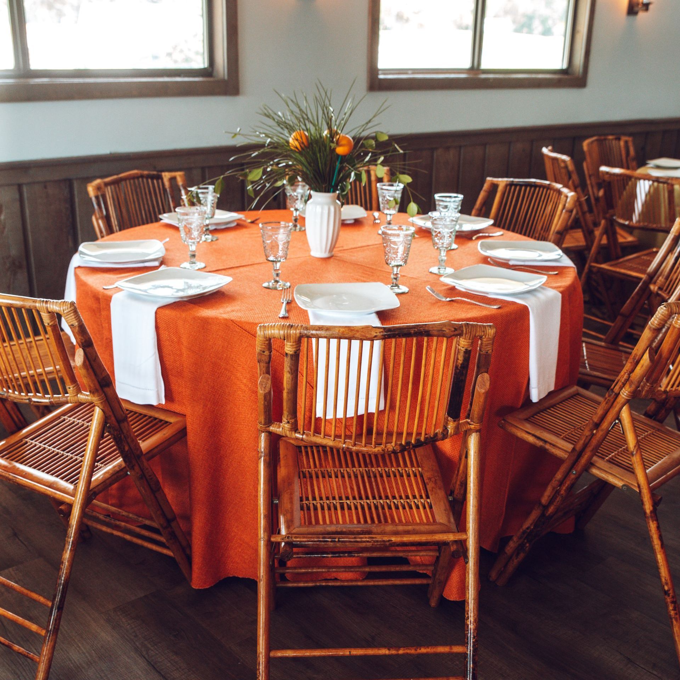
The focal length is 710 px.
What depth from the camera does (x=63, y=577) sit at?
1.56 m

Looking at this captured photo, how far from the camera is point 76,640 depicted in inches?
69.6

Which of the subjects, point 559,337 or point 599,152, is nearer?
point 559,337

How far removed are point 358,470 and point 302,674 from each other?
1.68 feet

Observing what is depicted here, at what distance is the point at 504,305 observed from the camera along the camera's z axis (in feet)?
5.94

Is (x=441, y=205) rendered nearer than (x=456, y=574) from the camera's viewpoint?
No

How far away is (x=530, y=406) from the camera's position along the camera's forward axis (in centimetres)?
193

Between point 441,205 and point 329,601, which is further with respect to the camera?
point 441,205

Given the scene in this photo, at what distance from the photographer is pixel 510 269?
7.00ft

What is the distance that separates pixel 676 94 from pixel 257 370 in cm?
521

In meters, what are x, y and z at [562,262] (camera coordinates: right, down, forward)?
(0.70, -0.24, 2.21)

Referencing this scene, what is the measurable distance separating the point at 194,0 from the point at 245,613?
9.39 ft

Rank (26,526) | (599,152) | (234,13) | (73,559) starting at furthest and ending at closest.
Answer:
(599,152), (234,13), (26,526), (73,559)

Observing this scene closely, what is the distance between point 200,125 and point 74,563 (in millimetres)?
2221

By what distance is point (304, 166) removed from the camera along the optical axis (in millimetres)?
2080

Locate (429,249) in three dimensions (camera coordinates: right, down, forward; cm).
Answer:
(31, -31, 241)

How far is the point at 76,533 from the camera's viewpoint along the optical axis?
5.14 ft

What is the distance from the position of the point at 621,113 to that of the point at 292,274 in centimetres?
420

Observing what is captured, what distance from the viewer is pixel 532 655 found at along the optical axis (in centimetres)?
175

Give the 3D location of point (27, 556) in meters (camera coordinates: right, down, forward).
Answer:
(-0.92, 0.64, 2.08)

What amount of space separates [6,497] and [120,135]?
1718 millimetres

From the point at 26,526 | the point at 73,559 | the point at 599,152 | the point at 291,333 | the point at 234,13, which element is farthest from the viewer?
the point at 599,152

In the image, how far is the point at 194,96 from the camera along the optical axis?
11.2 ft
